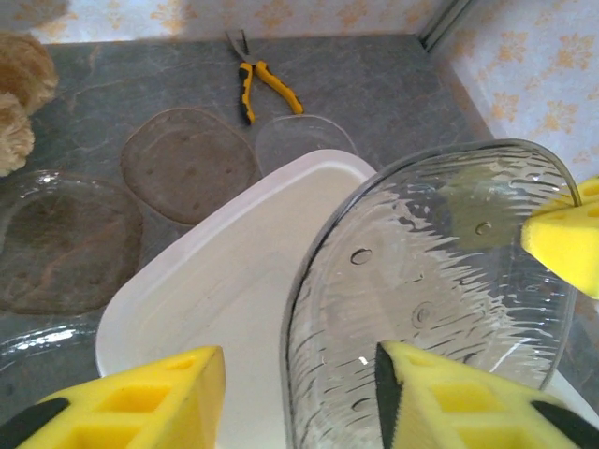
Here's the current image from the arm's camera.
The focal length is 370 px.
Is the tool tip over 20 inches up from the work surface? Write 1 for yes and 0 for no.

0.

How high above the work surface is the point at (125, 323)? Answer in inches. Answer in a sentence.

It's 7.0 inches up.

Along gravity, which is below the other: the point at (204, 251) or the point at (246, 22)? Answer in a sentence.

It's the point at (246, 22).

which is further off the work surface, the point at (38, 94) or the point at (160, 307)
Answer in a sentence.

The point at (160, 307) is higher.

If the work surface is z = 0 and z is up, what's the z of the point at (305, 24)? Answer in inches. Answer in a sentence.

It's 0.6 inches up.

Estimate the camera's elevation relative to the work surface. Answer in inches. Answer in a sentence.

The camera is at 15.8 inches.

